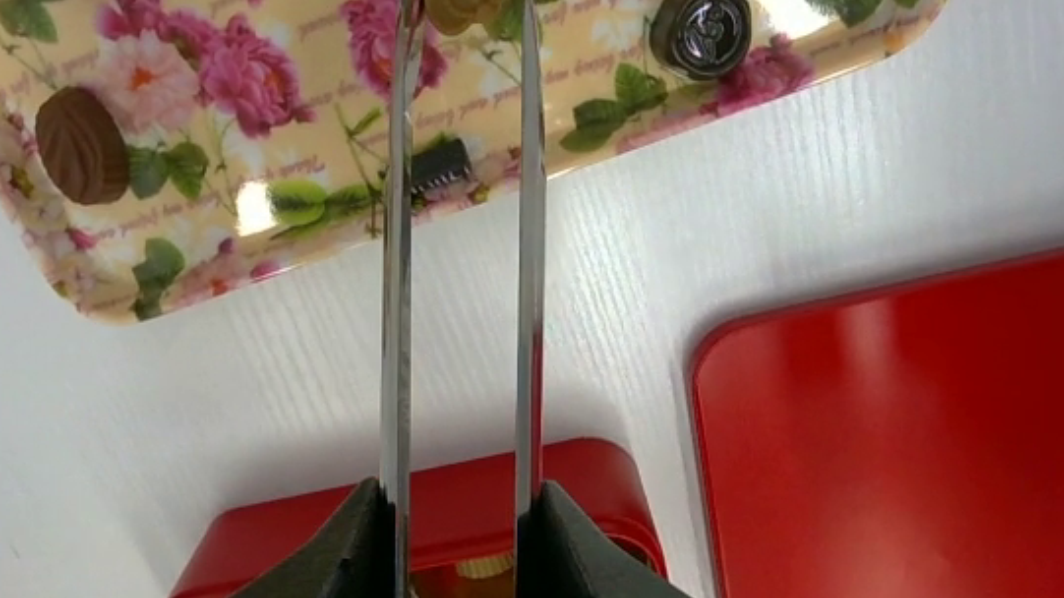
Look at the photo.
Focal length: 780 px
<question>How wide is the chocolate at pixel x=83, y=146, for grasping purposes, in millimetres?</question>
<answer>Maybe 25 millimetres.</answer>
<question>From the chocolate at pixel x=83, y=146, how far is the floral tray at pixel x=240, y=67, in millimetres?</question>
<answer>Estimated: 55 millimetres.</answer>
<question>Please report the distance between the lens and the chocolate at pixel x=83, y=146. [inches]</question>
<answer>Close to 9.4 inches.</answer>
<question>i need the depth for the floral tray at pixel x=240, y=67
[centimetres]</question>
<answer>I'd say 24.0 centimetres.</answer>
